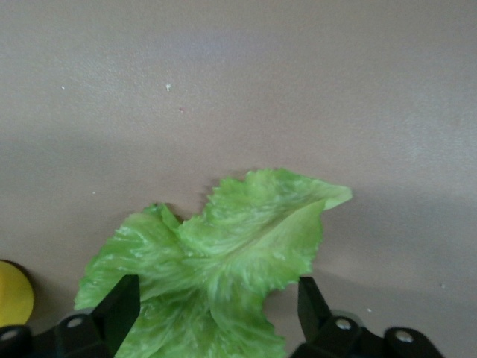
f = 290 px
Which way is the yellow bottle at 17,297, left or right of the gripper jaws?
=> left
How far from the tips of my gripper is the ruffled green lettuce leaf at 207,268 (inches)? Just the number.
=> 0.7
